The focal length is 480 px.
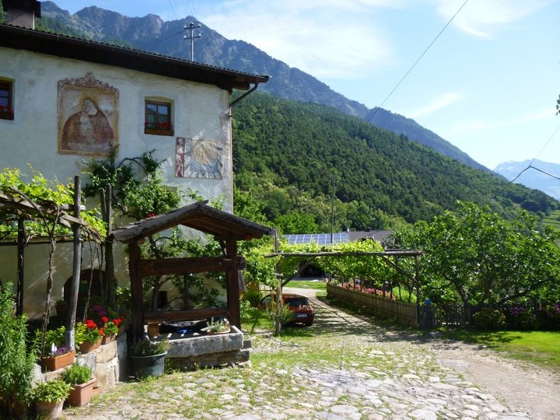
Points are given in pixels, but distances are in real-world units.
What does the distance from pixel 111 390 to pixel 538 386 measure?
7949 mm

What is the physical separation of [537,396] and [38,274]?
36.4 feet

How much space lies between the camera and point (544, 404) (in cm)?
823

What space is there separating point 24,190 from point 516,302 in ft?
54.4

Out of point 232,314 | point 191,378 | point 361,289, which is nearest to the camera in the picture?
point 191,378

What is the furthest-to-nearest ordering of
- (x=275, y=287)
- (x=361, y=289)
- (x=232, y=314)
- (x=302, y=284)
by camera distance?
1. (x=302, y=284)
2. (x=361, y=289)
3. (x=275, y=287)
4. (x=232, y=314)

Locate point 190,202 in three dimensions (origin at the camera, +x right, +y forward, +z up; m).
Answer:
(-2.47, 13.38, 0.21)

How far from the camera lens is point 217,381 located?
759 cm

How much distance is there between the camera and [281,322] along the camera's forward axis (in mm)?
17094

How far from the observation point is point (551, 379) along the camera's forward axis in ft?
33.1

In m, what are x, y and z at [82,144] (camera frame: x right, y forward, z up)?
(-5.04, 12.30, 1.68)

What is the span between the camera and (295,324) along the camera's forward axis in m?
18.5

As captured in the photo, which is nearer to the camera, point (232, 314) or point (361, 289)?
point (232, 314)

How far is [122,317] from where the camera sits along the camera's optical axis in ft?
29.2

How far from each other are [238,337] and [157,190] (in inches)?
217

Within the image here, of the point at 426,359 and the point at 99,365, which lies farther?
the point at 426,359

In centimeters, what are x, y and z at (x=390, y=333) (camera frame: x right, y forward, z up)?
(381, 1666, -426)

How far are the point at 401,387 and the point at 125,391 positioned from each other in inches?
186

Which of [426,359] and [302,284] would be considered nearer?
[426,359]

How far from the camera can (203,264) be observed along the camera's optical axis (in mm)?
9273

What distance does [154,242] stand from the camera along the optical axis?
11984 mm

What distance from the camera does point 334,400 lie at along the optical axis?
7.17 m

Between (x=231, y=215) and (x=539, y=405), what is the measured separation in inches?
249
